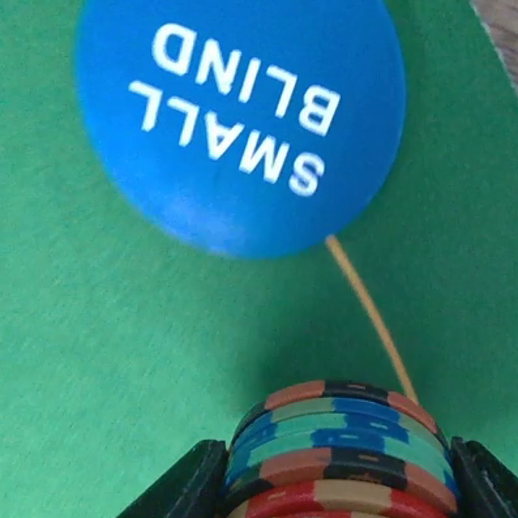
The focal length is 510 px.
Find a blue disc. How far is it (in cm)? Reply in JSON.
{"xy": [243, 97], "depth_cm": 7.5}
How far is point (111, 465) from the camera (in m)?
0.11
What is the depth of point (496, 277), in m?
0.09
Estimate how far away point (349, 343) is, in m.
0.10
